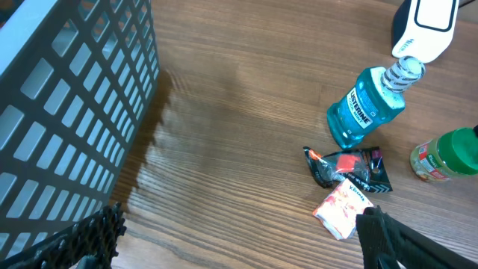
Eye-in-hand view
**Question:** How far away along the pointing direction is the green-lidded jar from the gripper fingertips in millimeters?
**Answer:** 229 mm

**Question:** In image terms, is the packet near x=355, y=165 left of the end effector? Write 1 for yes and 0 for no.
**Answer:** 0

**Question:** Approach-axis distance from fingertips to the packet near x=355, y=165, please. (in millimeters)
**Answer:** 247 mm

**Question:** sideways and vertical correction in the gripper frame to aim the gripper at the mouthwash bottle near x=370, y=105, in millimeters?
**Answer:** right 172 mm; down 32 mm

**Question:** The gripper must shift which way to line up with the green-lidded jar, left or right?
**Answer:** right

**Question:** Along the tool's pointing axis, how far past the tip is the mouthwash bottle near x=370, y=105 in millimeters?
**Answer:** 232 mm

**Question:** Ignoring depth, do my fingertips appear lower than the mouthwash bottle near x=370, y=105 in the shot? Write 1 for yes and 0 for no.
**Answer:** 1

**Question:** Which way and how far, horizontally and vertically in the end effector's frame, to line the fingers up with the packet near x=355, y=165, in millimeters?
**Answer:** right 181 mm; down 135 mm

